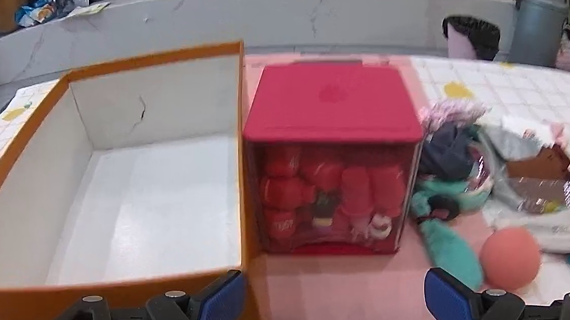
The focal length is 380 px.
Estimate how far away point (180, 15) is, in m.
1.528
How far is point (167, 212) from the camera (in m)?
0.329
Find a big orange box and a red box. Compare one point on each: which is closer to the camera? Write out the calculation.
Big orange box: at (117, 196), depth ≈ 34.1 cm
Red box: at (334, 136), depth ≈ 23.9 cm
Compare the depths: 23.9 < 34.1
Closer to the camera: red box
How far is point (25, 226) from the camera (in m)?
0.242
